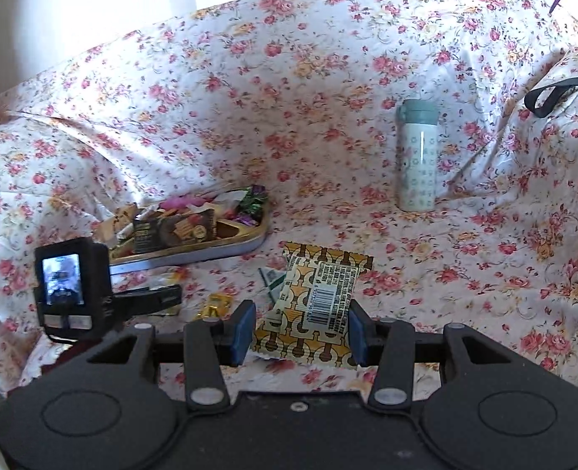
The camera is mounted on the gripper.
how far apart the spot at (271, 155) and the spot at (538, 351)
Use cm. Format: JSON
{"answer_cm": 51.3}
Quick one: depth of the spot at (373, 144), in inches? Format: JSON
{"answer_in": 21.2}
